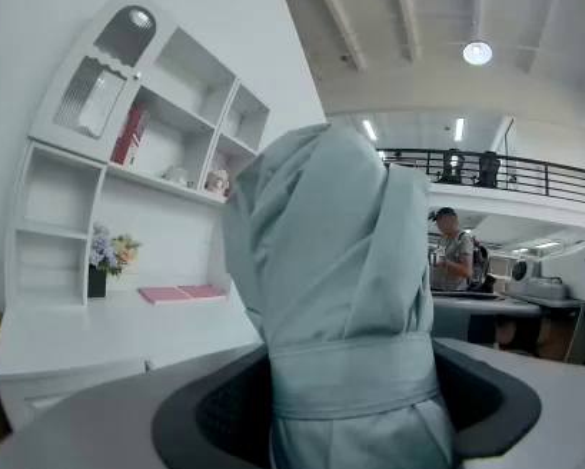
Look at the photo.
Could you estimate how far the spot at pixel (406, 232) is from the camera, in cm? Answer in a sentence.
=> It's roughly 8 cm from the lens.
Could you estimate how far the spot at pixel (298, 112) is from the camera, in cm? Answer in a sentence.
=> It's roughly 177 cm from the lens.
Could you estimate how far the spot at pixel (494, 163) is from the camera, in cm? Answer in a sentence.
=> It's roughly 307 cm from the lens.
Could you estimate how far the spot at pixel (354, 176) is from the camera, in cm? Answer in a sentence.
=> It's roughly 9 cm from the lens.
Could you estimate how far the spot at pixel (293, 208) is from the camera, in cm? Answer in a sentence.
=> It's roughly 10 cm from the lens.
